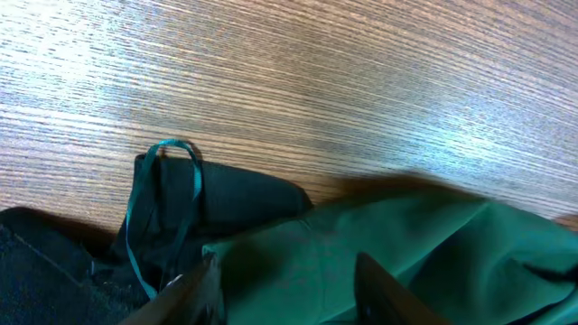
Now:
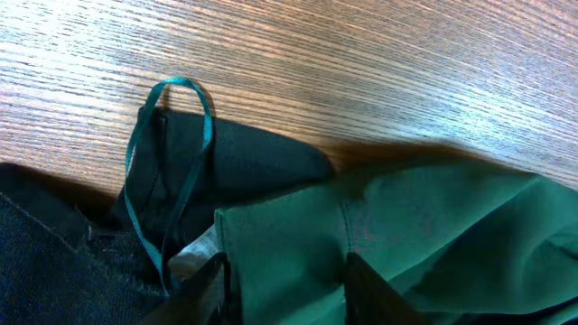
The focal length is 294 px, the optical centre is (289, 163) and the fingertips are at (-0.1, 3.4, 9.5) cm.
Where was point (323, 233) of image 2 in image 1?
[299, 262]
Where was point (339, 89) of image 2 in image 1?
[310, 132]
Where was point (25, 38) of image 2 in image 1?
[42, 102]
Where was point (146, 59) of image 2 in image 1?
[143, 114]
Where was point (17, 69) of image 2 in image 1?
[34, 127]
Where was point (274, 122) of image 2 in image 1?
[255, 162]
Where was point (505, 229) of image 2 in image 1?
[465, 249]
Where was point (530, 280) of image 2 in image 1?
[493, 296]
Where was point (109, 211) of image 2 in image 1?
[110, 248]
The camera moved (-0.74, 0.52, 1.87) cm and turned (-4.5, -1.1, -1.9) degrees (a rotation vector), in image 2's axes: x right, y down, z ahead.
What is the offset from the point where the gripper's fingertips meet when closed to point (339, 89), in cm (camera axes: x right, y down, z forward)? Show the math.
Match in image 1: (310, 132)
Lens distortion: small
Without the rotation = (310, 132) rotated by (4.5, 1.1, 1.9) degrees = (317, 109)
Parallax in x = 317 − 339 = -22 px
Pixels from centre = 317 − 289 = 28 px
Depth = (focal length × move right − pixels from centre × move ahead) ÷ parallax = (294 × (-0.74) − 28 × 1.87) ÷ (-22) = (-217.56 − 52.36) ÷ (-22) = -269.92 ÷ (-22) = 12.3 cm
Right of the camera = (x − centre x) × depth ÷ focal length = (339 − 289) × 12.3 ÷ 294 = 2.1 cm
Down from the camera = (y − centre y) × depth ÷ focal length = (89 − 163) × 12.3 ÷ 294 = -3.1 cm
Offset = (right, down, depth) − fingertips = (2.1, -3.1, 12.3) − (-0.1, 3.4, 9.5) = (2.2, -6.5, 2.8) cm
Between the fingers? no
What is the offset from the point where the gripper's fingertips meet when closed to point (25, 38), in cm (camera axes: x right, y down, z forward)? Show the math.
Match in image 1: (42, 102)
Lens distortion: small
Without the rotation = (42, 102) rotated by (4.5, 1.1, 1.9) degrees = (49, 70)
Parallax in y = 70 − 38 = 32 px
Pixels from centre = 70 − 163 = -93 px
Depth = (focal length × move down − pixels from centre × move ahead) ÷ parallax = (294 × 0.52 − (-93) × 1.87) ÷ 32 = (152.88 − (-173.91)) ÷ 32 = 326.79 ÷ 32 = 10.2 cm
Right of the camera ≈ -9.3 cm
Down from the camera ≈ -4.4 cm
Offset = (right, down, depth) − fingertips = (-9.3, -4.4, 10.2) − (-0.1, 3.4, 9.5) = (-9.2, -7.8, 0.7) cm
Between the fingers? no
